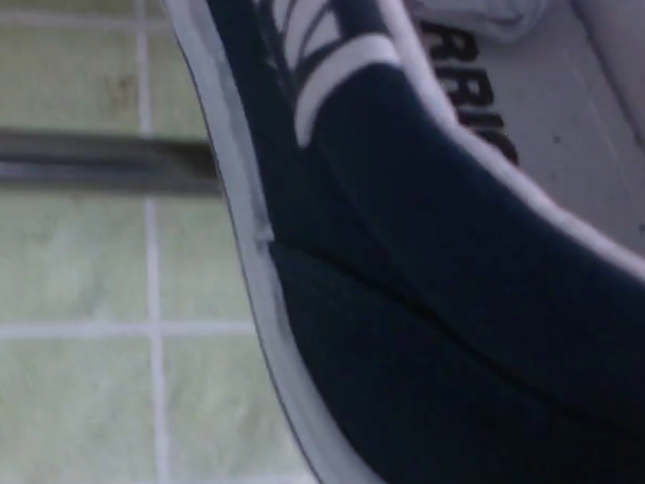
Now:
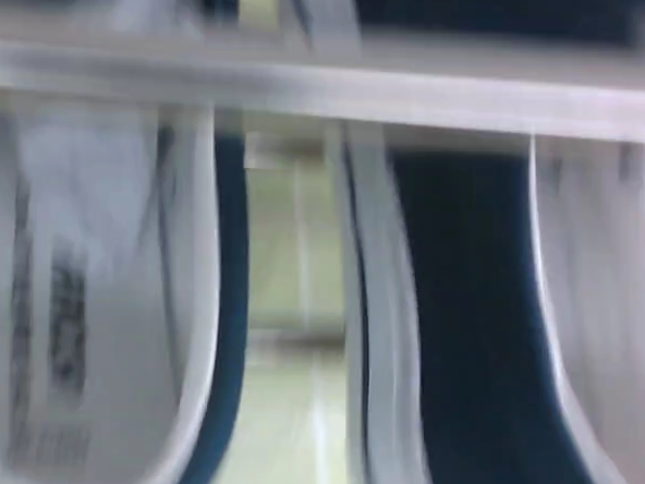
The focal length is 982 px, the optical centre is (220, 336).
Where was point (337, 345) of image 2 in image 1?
hidden
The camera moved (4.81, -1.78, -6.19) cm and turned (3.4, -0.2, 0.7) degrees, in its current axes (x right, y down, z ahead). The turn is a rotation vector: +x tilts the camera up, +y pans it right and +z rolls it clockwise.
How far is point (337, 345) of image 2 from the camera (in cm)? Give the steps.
Match in image 1: hidden, so can't triangulate
Depth by eye ≈ 33.9 cm
